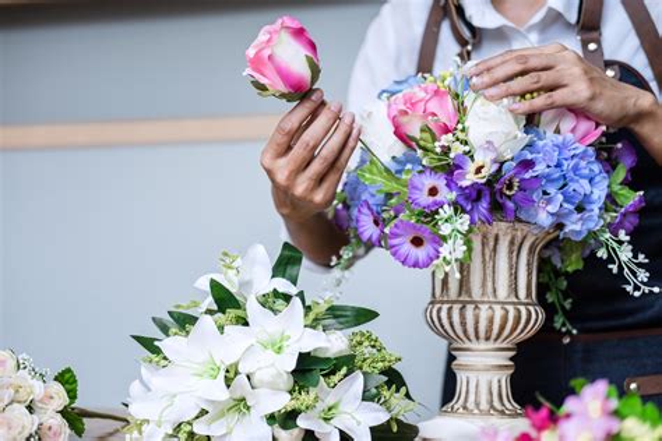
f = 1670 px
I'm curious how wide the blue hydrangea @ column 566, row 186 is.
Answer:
about 0.4 ft
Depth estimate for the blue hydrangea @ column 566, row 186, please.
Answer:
about 5.8 ft
